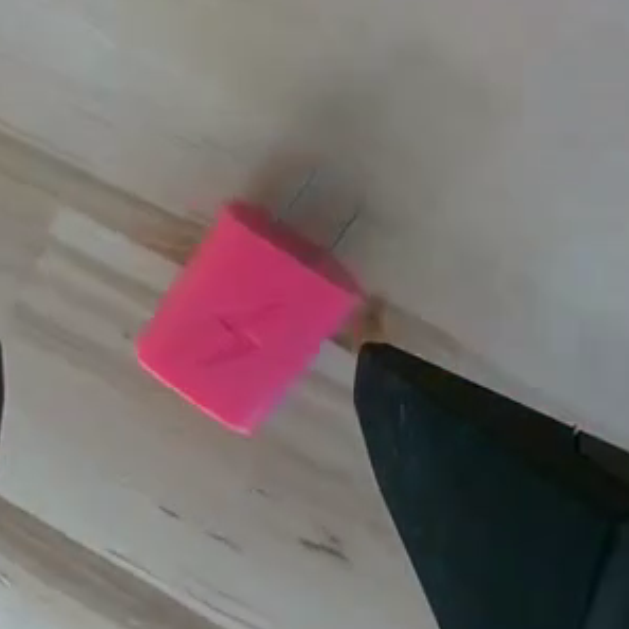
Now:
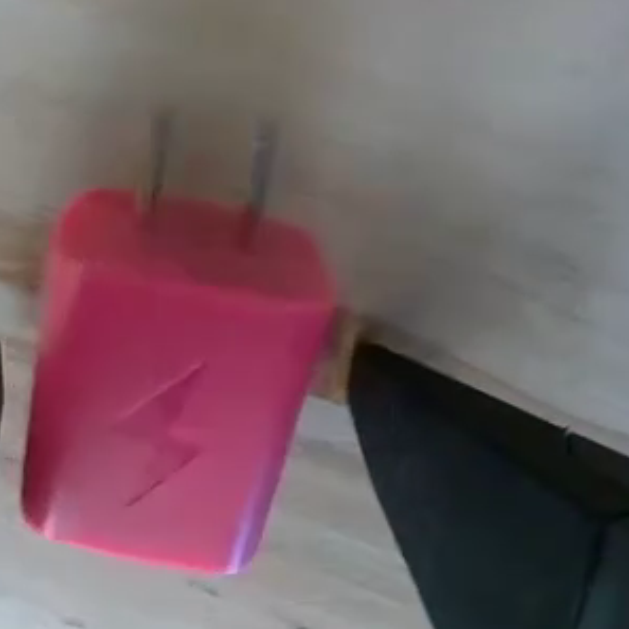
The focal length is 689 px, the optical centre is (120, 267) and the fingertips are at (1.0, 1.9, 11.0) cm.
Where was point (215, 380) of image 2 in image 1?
[283, 314]
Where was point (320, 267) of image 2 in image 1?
[356, 285]
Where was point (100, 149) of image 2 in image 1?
[250, 187]
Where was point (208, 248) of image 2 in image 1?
[298, 253]
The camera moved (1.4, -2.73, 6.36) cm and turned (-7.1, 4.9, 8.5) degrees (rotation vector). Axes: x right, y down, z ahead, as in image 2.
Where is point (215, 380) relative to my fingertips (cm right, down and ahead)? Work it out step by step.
In image 1: (283, 314)
Lens distortion: small
Corrected for the turn = (283, 314) rotated by (7.1, -4.9, -8.5) degrees = (221, 209)
Shift in y = 209 - 380 = -171 px
Pixels from centre = 209 - 267 = -58 px
Depth = (focal length * move down - pixels from centre * move ahead) / shift = (689 * (-2.73) - (-58) * 6.36) / (-171) = (-1880.97 - (-368.88)) / (-171) = -1512.09 / (-171) = 8.8 cm
Right of the camera = (x - centre x) * depth / focal length = (215 - 120) * 8.8 / 689 = 1.2 cm
Down from the camera = (y - centre y) * depth / focal length = (380 - 267) * 8.8 / 689 = 1.4 cm
Offset = (right, down, depth) - fingertips = (1.2, 1.4, 8.8) - (1.0, 1.9, 11.0) = (0.2, -0.5, -2.2) cm
Between the fingers? maybe
